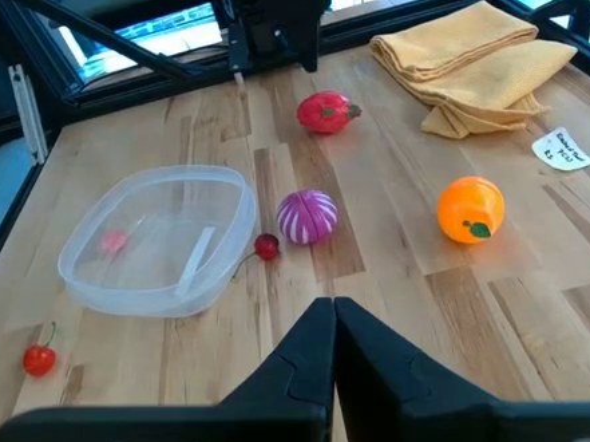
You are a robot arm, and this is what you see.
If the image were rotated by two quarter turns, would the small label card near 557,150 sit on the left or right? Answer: Left.
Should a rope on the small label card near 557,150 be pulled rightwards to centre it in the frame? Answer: No.
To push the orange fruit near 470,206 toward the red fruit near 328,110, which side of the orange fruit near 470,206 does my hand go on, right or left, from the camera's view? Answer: Right.
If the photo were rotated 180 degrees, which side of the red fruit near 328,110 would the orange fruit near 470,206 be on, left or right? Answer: Left.
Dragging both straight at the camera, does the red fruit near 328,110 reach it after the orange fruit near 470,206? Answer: Yes.
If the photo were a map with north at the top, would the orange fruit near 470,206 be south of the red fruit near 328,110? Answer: Yes.
